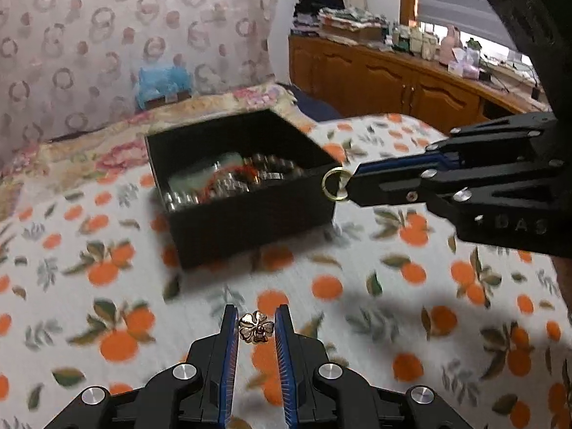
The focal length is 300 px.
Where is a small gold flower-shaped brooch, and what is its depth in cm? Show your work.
Position in the image: (256, 327)
Endpoints: (257, 310), (257, 345)
Apparent span = 345 - 310 = 35 px
Actual span ≈ 1.5 cm
Distance from the camera = focal length × actual span / apparent span = 300 × 1.5 / 35 = 12.9 cm
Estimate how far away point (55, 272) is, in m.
0.21
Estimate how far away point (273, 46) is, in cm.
190.3
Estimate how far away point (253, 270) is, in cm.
21.3
